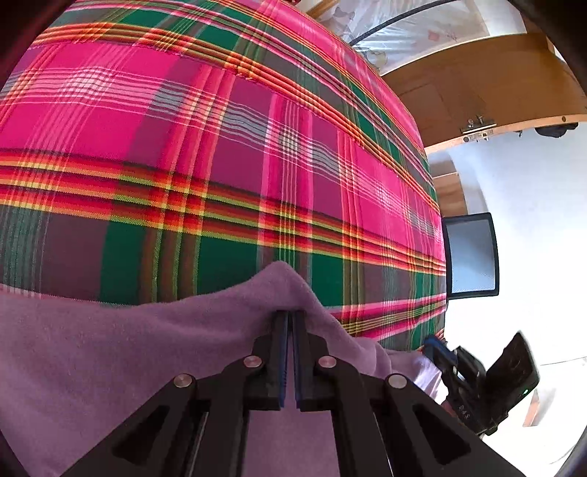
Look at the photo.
So how far away from us is the surface at (392, 244) in this picture (m)?
0.236 metres
distance camera the surface at (453, 323)
Report lengths in m.
0.978 metres
Which is more close to camera, the surface at (475, 229) or the surface at (409, 284)?
The surface at (409, 284)
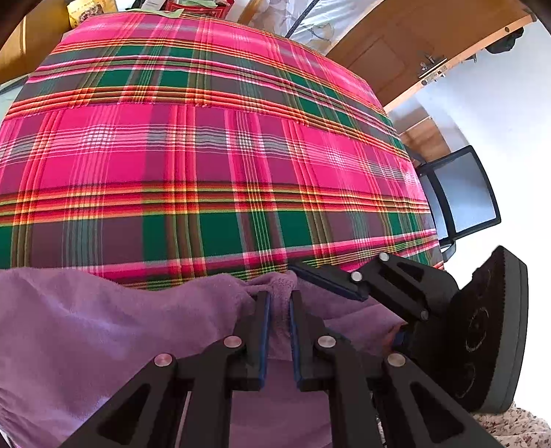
So how far away from us is the surface at (181, 70) in this picture (m)?
0.222 metres
distance camera the surface at (285, 248)
Report lengths in m.
0.212 metres
Which is more close to camera, the surface at (192, 217) or the surface at (437, 136)?
The surface at (192, 217)
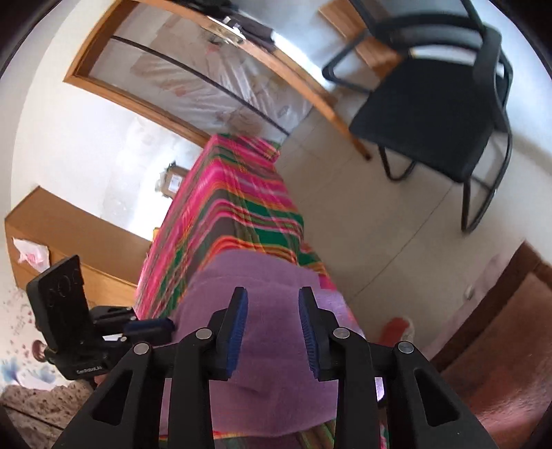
So how far away from us is the surface at (150, 295) in this picture (m)?
0.452 metres
distance camera the surface at (392, 167)
Report lengths in m.
0.848 metres
Which is more close to camera, the surface at (164, 265) or the surface at (337, 191)?
The surface at (164, 265)
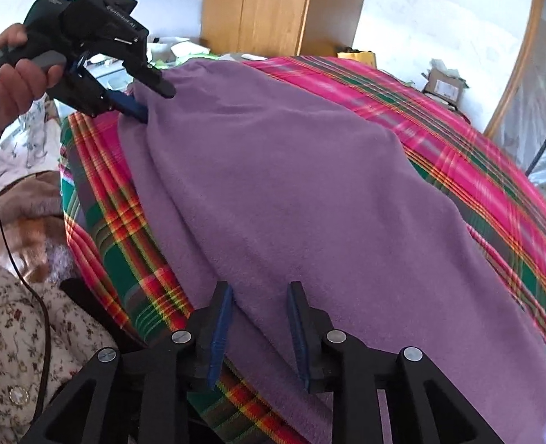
So how far away from us is the surface at (322, 254) in this picture (m)?
0.135 metres
distance camera the surface at (412, 232)
Report lengths in m.
0.156 metres
Which is more close to camera, the surface at (346, 203) or the surface at (365, 269)?
The surface at (365, 269)
